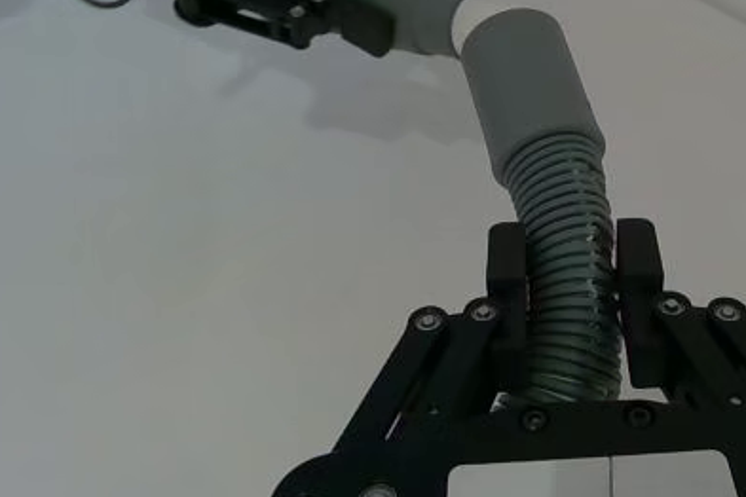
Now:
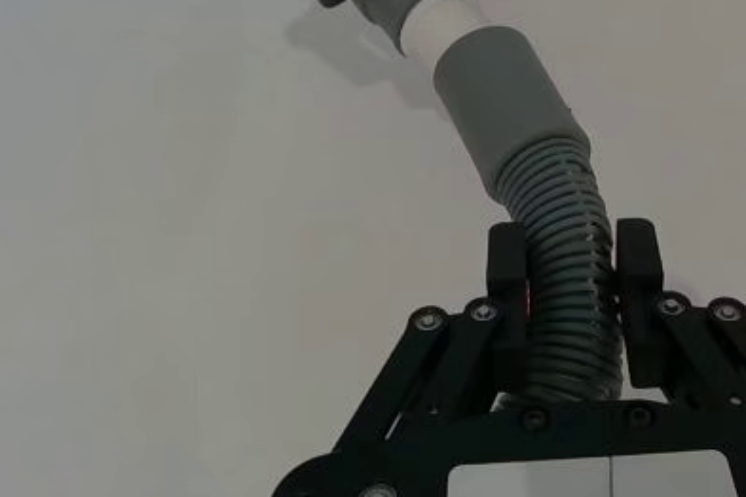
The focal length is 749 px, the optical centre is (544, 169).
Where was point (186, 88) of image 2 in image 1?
[152, 202]
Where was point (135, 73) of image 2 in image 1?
[101, 197]
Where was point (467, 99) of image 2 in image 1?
moved
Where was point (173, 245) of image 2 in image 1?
[159, 347]
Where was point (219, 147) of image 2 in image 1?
[190, 250]
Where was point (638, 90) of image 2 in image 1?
hidden
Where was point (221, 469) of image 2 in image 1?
out of view
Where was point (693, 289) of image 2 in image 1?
hidden
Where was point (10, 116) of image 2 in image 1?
out of view
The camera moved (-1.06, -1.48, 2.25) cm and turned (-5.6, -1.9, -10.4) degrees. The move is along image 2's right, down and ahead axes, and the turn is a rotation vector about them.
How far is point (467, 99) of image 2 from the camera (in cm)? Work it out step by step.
Match in image 1: it moved, so can't triangulate
Depth by eye ≈ 17.2 cm
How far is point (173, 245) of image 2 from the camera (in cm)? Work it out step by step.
Match in image 1: (159, 347)
Lens distortion: small
With the camera's turn undone = (159, 347) rotated by (5.6, 1.9, 10.4) degrees = (176, 202)
Parallax in y = 202 - 245 = -43 px
Pixels from centre = 202 - 169 = 33 px
Depth = (focal length × move down - pixels from centre × move ahead) / parallax = (749 × (-1.48) - 33 × 2.25) / (-43) = (-1108.52 - 74.25) / (-43) = -1182.77 / (-43) = 27.5 cm
